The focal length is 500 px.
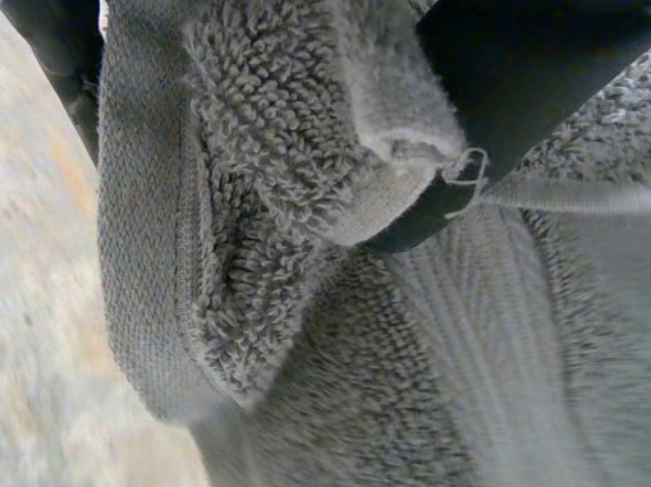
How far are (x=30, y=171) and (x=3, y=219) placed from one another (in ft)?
0.195

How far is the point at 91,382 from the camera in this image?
509 mm

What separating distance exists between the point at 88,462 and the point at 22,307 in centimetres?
17.4

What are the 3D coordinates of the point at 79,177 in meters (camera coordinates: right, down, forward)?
(-0.277, -0.075, 0.549)

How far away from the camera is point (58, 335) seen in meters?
0.513

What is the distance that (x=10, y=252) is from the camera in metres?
0.521

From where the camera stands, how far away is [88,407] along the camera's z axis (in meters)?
0.504

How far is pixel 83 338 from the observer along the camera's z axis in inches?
20.34

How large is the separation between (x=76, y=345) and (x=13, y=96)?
298mm

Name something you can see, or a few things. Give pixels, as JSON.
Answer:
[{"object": "grey towel", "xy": [274, 177]}]

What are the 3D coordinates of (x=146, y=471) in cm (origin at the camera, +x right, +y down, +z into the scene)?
(-18.1, 23.1, 50.2)

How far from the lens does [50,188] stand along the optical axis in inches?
21.30

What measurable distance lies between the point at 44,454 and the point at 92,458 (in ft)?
0.157

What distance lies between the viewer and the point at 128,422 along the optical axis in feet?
1.666

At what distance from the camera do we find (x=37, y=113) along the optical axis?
555 mm
